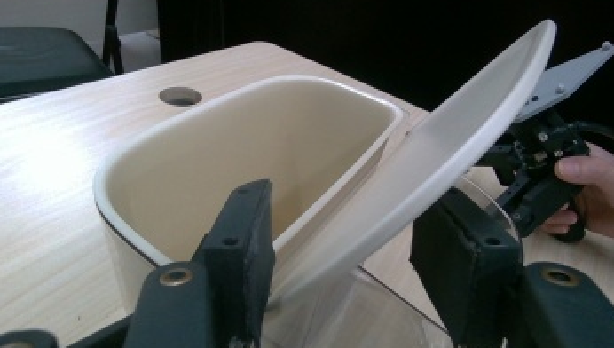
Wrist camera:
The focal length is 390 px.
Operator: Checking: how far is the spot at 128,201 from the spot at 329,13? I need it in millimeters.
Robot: 994 millimeters
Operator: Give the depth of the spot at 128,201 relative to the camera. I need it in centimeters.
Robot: 14.7 centimeters
